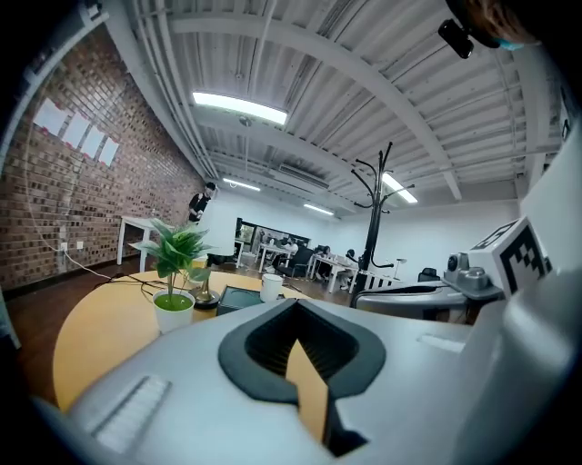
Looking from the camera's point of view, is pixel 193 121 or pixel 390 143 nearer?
pixel 390 143

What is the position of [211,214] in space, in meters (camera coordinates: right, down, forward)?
(-0.262, -0.054, 0.401)

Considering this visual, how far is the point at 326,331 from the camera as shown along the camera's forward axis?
3.01 inches

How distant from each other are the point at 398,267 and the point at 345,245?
2.02 meters

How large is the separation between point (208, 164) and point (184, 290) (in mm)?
3959

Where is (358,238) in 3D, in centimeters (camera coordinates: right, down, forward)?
(216.0, 22.6, 439.2)

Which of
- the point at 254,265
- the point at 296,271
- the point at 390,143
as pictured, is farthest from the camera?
the point at 254,265

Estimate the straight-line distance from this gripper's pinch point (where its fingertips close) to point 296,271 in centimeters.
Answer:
255.3

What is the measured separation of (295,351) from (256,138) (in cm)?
278.0

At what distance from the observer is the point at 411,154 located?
1791mm

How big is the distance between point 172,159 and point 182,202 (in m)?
1.29

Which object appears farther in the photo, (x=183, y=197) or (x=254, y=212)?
(x=254, y=212)

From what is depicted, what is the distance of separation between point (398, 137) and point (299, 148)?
5.458 feet

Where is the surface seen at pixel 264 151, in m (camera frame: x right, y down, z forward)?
(-0.708, -1.908, 2.971)

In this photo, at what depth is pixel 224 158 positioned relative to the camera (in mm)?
3205

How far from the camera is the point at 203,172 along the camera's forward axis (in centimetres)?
366.0

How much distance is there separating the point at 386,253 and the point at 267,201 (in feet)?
13.25

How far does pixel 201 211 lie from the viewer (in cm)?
222.3

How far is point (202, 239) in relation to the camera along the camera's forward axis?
380 mm

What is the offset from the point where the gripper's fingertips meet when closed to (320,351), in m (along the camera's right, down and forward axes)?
(0.010, 0.029, -0.033)

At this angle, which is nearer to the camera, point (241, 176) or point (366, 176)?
point (366, 176)

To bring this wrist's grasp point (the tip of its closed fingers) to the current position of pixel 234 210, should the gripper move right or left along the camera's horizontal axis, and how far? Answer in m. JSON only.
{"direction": "left", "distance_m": 0.212}

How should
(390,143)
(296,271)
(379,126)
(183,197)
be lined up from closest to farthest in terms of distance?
(390,143) → (379,126) → (296,271) → (183,197)

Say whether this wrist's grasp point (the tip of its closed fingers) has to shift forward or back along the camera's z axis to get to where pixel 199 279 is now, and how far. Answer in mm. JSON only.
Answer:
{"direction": "forward", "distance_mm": 198}

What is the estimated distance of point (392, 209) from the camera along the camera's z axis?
3.53 meters

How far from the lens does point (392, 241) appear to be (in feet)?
10.96

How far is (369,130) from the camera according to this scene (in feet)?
5.56
